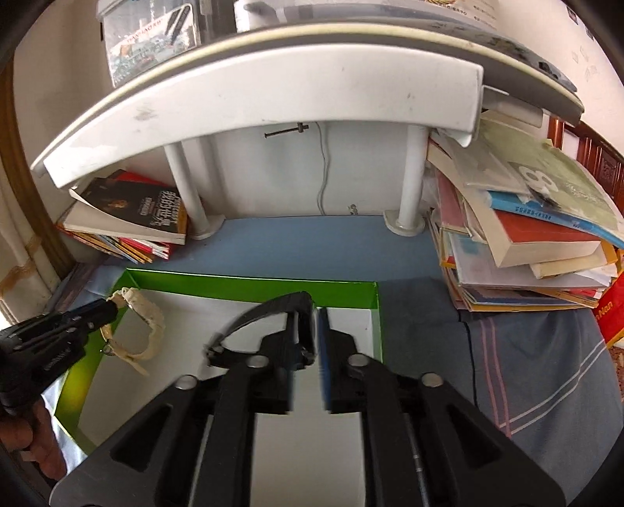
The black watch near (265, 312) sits 11.9 cm from the camera.
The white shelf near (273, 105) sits 6.6 cm from the camera.
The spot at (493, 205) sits 13.1 cm from the camera.
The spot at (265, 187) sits 40.2 cm from the camera.
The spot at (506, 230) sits 12.9 cm from the camera.
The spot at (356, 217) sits 38.8 cm from the camera.
